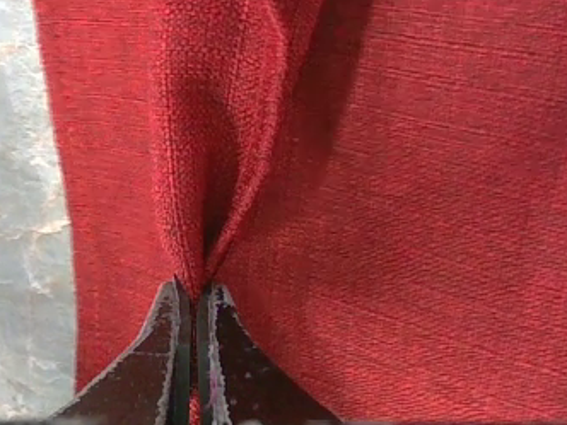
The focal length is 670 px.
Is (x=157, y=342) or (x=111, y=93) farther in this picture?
(x=111, y=93)

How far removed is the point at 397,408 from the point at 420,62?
81 mm

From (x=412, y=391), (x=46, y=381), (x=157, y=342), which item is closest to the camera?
(x=157, y=342)

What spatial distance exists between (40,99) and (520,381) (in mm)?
151

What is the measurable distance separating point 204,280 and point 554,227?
7.1cm

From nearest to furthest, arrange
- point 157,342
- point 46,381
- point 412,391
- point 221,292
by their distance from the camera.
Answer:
point 157,342, point 221,292, point 412,391, point 46,381

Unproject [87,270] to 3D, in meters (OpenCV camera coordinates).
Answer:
(-0.061, 0.018, 0.205)

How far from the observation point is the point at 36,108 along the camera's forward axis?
0.199m

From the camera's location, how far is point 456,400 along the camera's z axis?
15.4 cm

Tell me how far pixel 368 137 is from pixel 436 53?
22 millimetres

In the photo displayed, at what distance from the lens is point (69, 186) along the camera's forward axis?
19.6 cm

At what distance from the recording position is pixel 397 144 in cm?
14.1

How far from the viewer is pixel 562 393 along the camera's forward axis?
14.2 cm

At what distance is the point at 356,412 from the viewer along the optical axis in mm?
169

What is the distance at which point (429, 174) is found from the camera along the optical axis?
13.9cm

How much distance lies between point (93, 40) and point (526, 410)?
5.36 inches

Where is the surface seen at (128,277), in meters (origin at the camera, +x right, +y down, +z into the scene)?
(-0.046, 0.019, 0.197)

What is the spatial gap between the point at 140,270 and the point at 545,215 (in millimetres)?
111

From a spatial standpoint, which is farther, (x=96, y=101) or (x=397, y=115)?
(x=96, y=101)

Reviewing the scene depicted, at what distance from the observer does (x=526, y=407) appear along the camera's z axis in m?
0.147

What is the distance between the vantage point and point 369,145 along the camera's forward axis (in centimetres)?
14.3

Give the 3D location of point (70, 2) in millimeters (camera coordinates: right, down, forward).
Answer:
(-56, -56, 171)

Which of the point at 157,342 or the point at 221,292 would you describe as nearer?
the point at 157,342
